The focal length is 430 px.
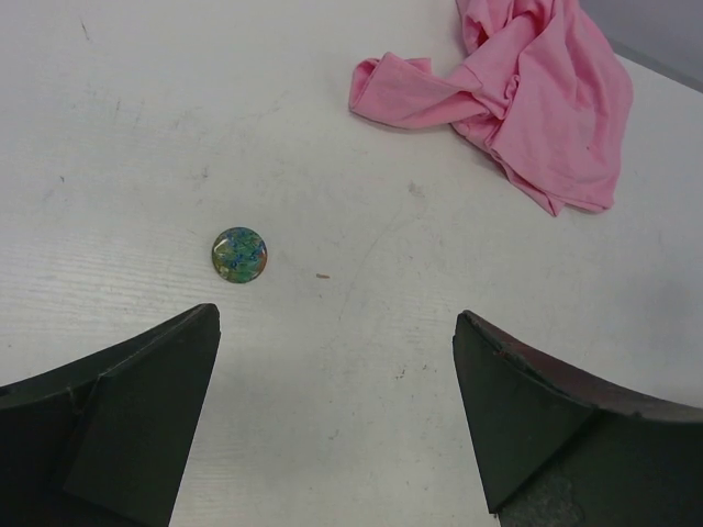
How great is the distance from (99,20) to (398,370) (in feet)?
1.195

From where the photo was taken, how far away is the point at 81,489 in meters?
0.076

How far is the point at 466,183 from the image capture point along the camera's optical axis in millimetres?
442

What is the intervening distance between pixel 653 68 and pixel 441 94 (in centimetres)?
44.9

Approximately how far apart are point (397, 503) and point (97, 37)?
0.437 metres

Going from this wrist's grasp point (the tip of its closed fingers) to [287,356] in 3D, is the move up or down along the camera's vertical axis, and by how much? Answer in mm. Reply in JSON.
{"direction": "down", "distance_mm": 53}

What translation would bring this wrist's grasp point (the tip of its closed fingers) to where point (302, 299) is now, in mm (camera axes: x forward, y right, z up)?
(205, -33, -8)

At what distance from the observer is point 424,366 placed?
39.3 centimetres

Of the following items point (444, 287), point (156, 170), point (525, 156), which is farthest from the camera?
point (525, 156)

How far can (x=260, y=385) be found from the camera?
0.332 metres

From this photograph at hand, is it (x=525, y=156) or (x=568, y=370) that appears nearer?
(x=568, y=370)

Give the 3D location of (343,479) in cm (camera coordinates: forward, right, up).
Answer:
(34.8, -0.5, -17.1)

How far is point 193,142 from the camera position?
335 millimetres

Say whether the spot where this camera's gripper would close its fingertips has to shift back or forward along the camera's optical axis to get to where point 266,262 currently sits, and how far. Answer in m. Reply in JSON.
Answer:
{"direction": "forward", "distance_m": 0.197}

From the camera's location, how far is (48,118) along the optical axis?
297 millimetres

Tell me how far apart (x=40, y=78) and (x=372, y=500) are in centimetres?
40.5

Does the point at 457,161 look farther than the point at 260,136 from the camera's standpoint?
Yes

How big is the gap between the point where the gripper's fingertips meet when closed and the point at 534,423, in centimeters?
7.9

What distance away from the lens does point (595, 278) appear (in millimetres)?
504

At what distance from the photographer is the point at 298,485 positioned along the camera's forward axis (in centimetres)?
33.3

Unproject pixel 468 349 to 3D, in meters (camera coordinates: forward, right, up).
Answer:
(0.130, 0.036, -0.025)

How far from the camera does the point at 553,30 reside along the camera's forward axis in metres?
0.434

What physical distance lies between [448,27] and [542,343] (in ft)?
1.155

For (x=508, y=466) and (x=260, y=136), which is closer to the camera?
(x=508, y=466)

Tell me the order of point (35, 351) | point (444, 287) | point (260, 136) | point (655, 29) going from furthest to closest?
point (655, 29) > point (444, 287) > point (260, 136) > point (35, 351)

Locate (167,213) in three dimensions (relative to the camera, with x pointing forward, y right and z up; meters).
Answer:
(0.321, -0.136, 0.041)

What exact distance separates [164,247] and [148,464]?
24.2 centimetres
